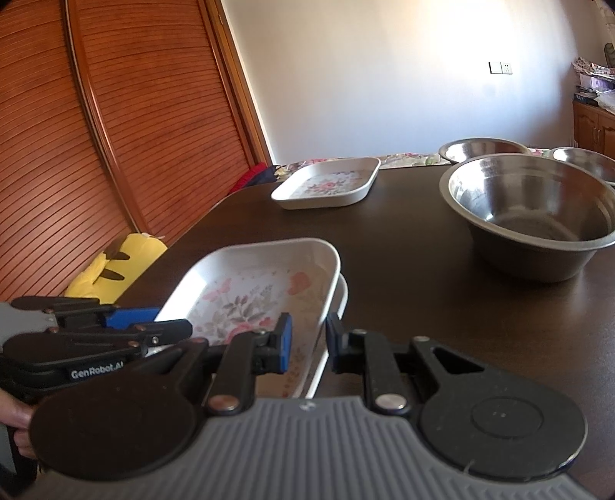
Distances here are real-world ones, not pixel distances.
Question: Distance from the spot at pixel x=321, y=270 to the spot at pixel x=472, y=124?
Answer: 201 centimeters

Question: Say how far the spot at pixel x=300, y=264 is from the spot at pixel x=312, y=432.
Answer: 15 centimeters

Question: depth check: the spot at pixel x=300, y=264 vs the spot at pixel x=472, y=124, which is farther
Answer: The spot at pixel x=472, y=124

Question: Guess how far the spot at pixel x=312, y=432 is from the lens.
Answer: 5 centimeters

